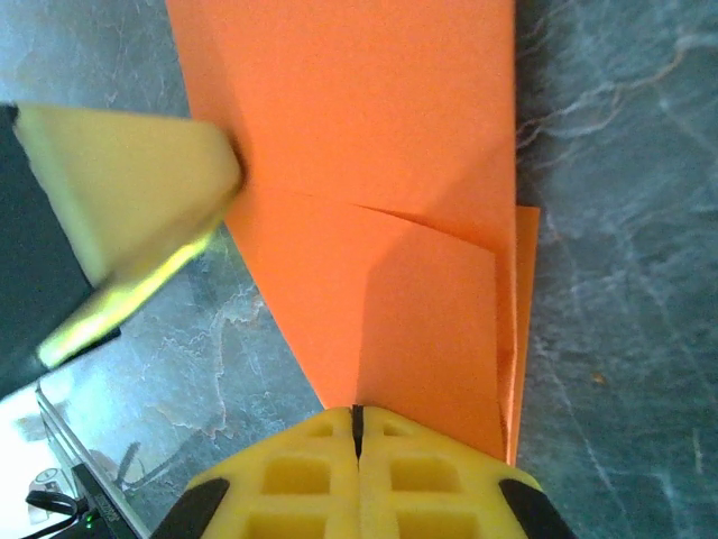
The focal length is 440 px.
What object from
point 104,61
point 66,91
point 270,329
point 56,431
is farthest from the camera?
point 56,431

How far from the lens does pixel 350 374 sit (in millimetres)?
92

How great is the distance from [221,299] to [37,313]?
0.052 metres

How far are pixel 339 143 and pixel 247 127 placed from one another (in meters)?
0.030

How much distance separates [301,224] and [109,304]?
0.047 meters

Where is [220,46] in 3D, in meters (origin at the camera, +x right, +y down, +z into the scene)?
(-0.032, -0.049, 0.097)

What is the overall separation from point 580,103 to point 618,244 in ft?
0.057

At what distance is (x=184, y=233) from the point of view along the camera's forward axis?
9.6 cm

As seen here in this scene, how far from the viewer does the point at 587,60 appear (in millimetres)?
51

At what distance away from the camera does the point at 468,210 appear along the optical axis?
63 mm

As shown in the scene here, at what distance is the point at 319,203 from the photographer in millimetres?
86

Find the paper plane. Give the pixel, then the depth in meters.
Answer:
[370, 135], 0.072 meters

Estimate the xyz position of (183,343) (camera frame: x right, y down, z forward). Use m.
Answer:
(-0.066, 0.028, 0.160)

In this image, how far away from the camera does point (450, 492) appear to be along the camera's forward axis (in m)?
0.070

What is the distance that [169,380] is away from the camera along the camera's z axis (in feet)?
0.591

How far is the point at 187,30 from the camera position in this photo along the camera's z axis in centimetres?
10.6

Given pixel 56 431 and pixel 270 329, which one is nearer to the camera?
pixel 270 329

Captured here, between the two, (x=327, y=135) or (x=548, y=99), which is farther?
(x=327, y=135)
